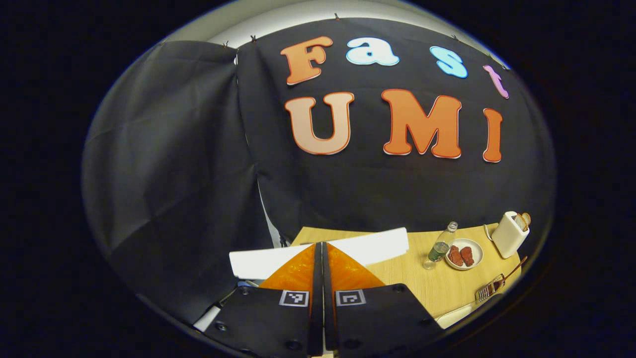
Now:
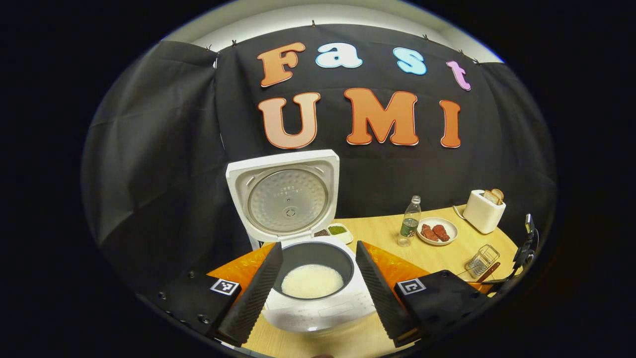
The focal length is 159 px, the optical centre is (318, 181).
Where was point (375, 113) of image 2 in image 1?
[417, 119]
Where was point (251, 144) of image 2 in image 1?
[278, 148]
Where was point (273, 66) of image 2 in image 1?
[298, 62]
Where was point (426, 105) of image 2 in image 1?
[470, 113]
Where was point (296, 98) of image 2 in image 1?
[327, 98]
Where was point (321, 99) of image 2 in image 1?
[355, 100]
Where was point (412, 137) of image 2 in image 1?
[454, 149]
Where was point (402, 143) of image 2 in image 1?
[444, 155]
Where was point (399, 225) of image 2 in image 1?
[429, 247]
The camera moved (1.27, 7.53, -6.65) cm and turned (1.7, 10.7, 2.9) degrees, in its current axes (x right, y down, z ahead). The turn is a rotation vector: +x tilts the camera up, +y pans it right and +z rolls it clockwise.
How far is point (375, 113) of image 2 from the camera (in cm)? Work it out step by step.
Same point in image 1: (417, 119)
Lens distortion: too large to triangulate
Depth ≈ 64.7 cm
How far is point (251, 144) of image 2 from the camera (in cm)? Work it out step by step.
Same point in image 1: (278, 148)
Lens distortion: too large to triangulate
Depth ≈ 90.1 cm
